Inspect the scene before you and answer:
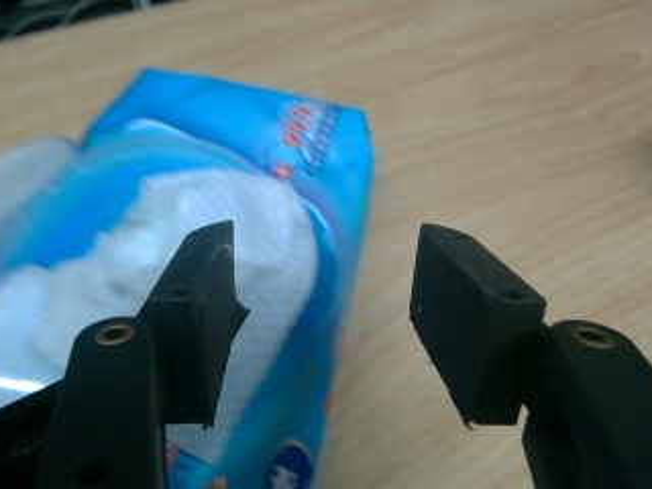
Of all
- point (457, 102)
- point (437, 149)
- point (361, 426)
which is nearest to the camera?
point (361, 426)

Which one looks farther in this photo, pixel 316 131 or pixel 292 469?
pixel 316 131

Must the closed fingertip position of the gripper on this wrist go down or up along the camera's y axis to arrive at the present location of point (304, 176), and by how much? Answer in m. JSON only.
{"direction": "up", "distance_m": 0.033}

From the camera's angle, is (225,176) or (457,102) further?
(457,102)

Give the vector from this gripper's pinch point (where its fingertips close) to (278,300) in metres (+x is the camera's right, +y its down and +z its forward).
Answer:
(-0.013, 0.009, 0.013)

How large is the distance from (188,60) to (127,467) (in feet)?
1.116

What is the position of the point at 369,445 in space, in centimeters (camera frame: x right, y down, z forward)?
(1.6, 7.5, 16.8)

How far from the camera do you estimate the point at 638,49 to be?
1.139ft

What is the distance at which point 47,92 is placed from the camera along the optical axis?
300 millimetres

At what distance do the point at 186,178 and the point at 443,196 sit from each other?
150 mm

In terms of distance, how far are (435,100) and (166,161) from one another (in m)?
0.209

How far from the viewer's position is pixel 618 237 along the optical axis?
0.235 m

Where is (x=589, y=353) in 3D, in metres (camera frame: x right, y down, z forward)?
(0.038, 0.016, 0.067)

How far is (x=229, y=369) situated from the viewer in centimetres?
11.3

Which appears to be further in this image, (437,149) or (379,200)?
(437,149)

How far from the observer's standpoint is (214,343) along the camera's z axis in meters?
0.081

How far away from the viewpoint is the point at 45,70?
0.318 m

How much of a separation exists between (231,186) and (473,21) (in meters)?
0.318

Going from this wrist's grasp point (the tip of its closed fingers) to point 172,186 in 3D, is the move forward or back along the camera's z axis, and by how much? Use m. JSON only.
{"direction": "forward", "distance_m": 0.030}

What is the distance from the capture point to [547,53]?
0.343 m

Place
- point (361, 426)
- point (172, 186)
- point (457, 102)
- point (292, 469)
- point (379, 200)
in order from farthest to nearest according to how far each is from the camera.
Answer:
point (457, 102)
point (379, 200)
point (361, 426)
point (172, 186)
point (292, 469)

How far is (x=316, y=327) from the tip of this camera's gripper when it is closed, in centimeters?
2.9

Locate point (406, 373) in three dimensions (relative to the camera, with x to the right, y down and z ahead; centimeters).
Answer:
(3.3, 5.3, 18.5)

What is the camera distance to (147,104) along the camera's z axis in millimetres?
182

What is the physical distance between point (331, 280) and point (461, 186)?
0.136m

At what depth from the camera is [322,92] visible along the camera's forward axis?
307mm
